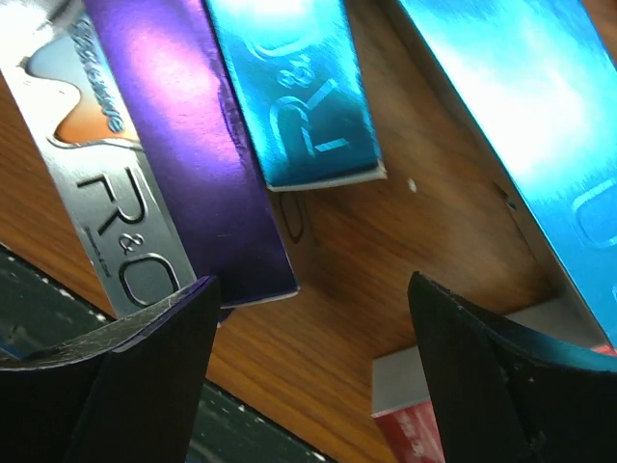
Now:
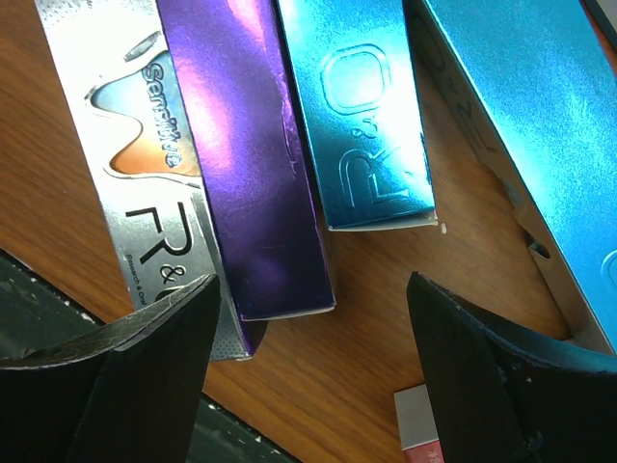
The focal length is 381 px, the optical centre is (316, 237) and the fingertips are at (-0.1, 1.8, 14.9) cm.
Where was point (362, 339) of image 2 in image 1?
[336, 306]
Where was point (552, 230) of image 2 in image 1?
[516, 182]
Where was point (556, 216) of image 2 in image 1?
[519, 167]
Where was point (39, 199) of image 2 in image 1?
[6, 178]
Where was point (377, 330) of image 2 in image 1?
[350, 296]
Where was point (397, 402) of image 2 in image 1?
[374, 368]
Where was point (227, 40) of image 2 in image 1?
out of view
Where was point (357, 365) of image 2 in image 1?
[332, 332]
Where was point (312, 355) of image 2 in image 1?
[286, 323]
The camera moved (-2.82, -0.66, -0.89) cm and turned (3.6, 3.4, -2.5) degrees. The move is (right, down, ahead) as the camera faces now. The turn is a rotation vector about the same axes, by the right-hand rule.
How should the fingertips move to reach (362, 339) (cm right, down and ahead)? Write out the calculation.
In image 1: (336, 306)
Lens distortion: small
With the camera's turn undone = (336, 306) rotated by (-3.6, -3.4, 2.5) degrees = (310, 331)
Disparity in x = 310 - 362 = -52 px
Pixels from centre = 310 - 316 = -6 px
Depth = (focal length * move right - pixels from centre * move ahead) / disparity = (381 * (-2.82) - (-6) * (-0.89)) / (-52) = (-1074.42 - 5.34) / (-52) = -1079.76 / (-52) = 20.8 cm
Right of the camera = (x - centre x) * depth / focal length = (362 - 316) * 20.8 / 381 = 2.5 cm
Down from the camera = (y - centre y) * depth / focal length = (339 - 237) * 20.8 / 381 = 5.6 cm
From the fingertips = (right, down, depth) - fingertips = (2.5, 5.6, 20.8) - (-0.1, 1.8, 14.9) = (2.6, 3.8, 5.9) cm
Between the fingers? no
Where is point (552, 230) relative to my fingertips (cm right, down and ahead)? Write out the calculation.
In image 1: (516, 182)
Lens distortion: small
With the camera's turn undone = (516, 182) rotated by (-3.6, -3.4, 2.5) degrees = (488, 215)
Disparity in x = 488 - 552 = -64 px
Pixels from centre = 488 - 316 = 172 px
Depth = (focal length * move right - pixels from centre * move ahead) / disparity = (381 * (-2.82) - 172 * (-0.89)) / (-64) = (-1074.42 - (-153.08)) / (-64) = -921.34 / (-64) = 14.4 cm
Right of the camera = (x - centre x) * depth / focal length = (552 - 316) * 14.4 / 381 = 8.9 cm
Down from the camera = (y - centre y) * depth / focal length = (230 - 237) * 14.4 / 381 = -0.3 cm
From the fingertips = (right, down, depth) - fingertips = (8.9, -0.3, 14.4) - (-0.1, 1.8, 14.9) = (9.0, -2.1, -0.5) cm
Between the fingers? no
